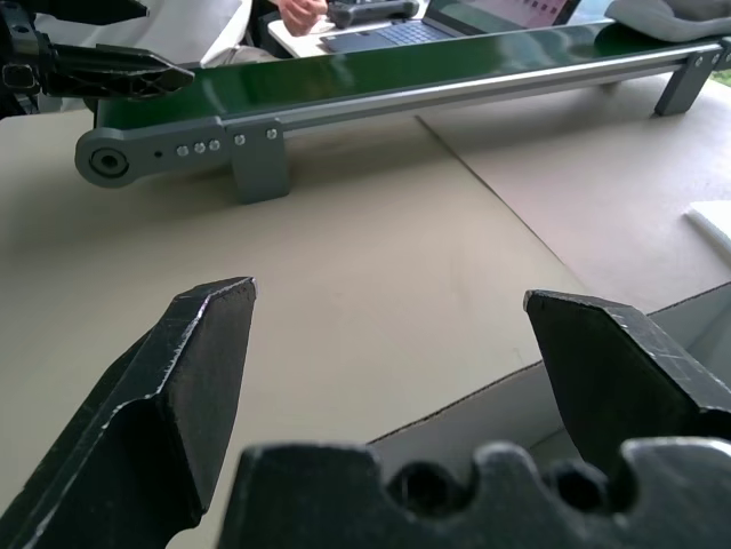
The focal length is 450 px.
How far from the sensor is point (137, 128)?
301 millimetres

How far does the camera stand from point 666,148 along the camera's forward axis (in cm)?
44.6

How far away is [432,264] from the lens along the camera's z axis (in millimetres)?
323

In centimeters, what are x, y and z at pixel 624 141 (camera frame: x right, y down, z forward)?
(26.8, -13.4, 45.5)

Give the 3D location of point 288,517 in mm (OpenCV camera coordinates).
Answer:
(-7, 23, 43)

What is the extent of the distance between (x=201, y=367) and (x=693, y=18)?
603 millimetres

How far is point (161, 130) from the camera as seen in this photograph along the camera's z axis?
29.7cm

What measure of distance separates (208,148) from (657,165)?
402mm

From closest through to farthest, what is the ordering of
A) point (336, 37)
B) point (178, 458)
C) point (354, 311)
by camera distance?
point (178, 458)
point (354, 311)
point (336, 37)

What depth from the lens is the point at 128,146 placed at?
0.289m

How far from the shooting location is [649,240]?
34.4cm

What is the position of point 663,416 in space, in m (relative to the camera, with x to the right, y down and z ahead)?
(0.042, 0.020, 0.062)

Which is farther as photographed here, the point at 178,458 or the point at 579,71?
the point at 579,71

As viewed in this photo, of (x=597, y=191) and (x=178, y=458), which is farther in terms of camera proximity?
(x=597, y=191)

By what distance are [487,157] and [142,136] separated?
294 mm

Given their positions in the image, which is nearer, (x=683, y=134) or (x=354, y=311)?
(x=354, y=311)

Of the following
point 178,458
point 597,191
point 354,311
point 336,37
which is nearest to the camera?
point 178,458

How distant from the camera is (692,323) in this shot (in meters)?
0.245

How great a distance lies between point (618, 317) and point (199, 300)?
7.0cm

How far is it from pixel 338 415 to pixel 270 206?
0.190m

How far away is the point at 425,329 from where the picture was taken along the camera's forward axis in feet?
0.920

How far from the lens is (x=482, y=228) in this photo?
354mm

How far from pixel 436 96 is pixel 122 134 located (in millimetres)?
232
